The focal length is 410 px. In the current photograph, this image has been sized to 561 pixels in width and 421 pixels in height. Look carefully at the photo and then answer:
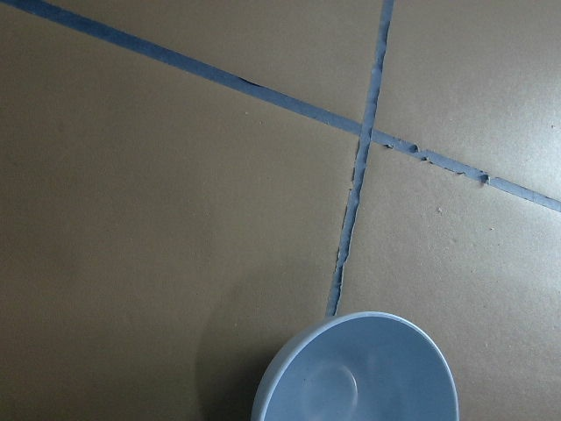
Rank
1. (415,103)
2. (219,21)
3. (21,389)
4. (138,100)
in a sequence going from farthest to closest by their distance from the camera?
(415,103) → (219,21) → (138,100) → (21,389)

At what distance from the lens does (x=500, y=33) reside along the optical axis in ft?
1.25

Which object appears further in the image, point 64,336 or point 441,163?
point 441,163

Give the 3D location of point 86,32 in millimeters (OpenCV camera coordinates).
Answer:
(-119, -110, 248)

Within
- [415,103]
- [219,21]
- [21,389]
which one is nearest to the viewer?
[21,389]

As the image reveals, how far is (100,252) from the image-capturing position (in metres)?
0.24

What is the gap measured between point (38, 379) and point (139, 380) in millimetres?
54

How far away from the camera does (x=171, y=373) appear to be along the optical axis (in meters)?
0.25

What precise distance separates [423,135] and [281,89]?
12.8cm

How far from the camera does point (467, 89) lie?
1.178 ft

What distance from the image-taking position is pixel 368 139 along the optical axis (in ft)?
1.04

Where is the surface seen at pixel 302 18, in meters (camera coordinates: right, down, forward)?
(0.016, -0.145, 0.304)

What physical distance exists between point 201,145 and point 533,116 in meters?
0.32

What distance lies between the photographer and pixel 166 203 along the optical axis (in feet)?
0.84

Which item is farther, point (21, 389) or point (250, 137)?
point (250, 137)

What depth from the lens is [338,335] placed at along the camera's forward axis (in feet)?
0.86

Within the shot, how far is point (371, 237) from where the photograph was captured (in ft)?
1.02

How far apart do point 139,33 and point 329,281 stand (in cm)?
20.9

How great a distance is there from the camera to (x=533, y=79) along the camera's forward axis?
0.39 metres

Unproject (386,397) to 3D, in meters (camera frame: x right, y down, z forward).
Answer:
(0.072, 0.127, 0.279)

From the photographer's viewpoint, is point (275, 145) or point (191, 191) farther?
point (275, 145)

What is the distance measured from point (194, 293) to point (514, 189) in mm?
298

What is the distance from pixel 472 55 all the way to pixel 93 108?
319 mm
